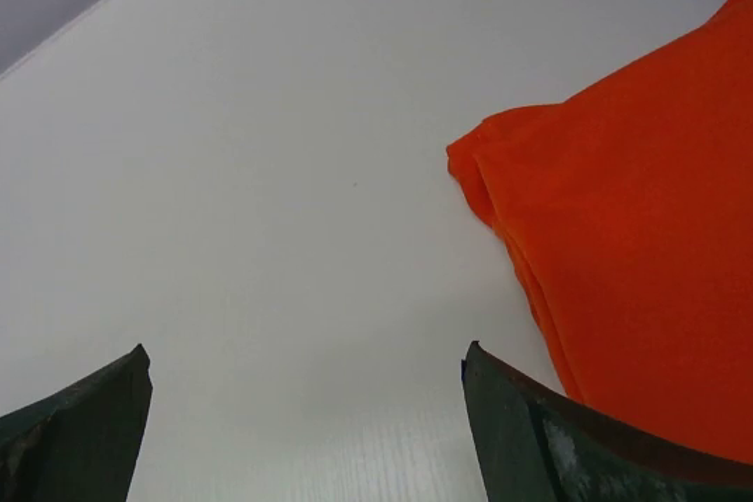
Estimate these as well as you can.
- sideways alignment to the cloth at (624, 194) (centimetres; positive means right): 12
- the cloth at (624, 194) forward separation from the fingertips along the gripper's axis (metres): 0.08
